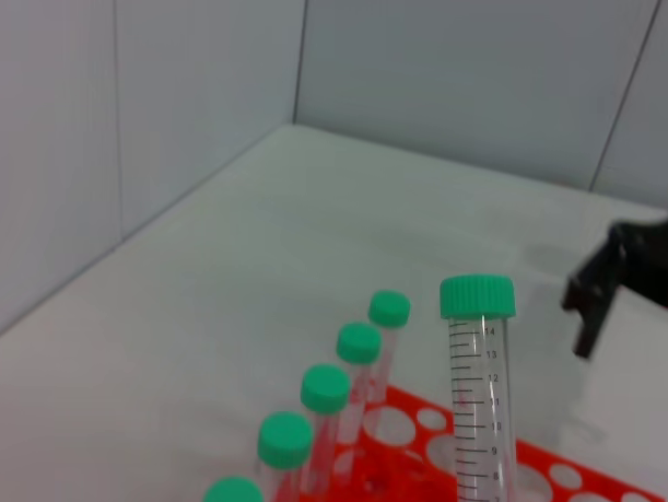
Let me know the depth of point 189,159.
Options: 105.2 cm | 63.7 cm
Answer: 63.7 cm
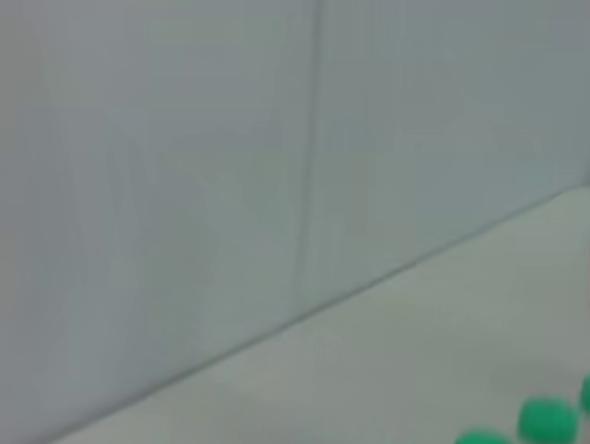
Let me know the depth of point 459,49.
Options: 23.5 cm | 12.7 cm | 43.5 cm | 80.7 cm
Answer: 80.7 cm
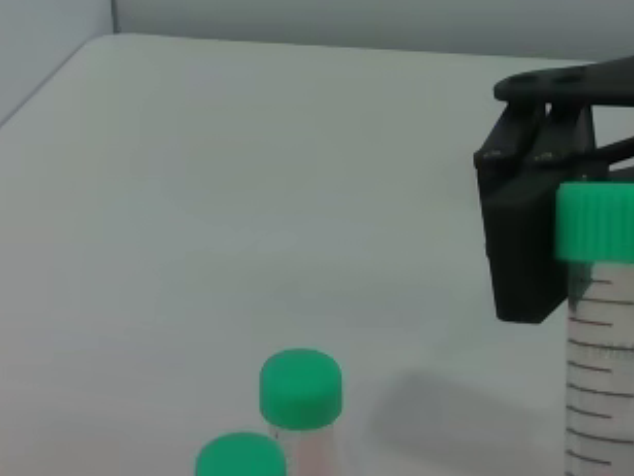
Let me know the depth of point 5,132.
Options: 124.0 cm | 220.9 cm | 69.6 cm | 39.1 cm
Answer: 69.6 cm
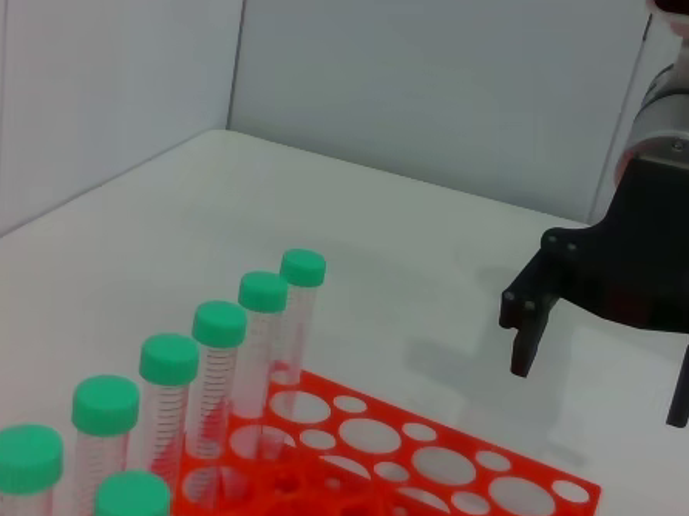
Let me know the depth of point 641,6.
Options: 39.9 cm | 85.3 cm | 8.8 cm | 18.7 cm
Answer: 85.3 cm
